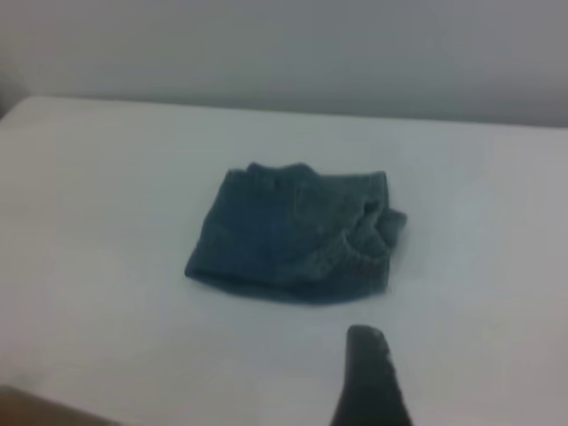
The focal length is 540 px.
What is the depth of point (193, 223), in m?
0.788
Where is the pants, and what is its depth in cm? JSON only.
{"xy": [297, 234], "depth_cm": 68.9}
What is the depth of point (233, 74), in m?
0.947
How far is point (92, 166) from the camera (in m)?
0.929
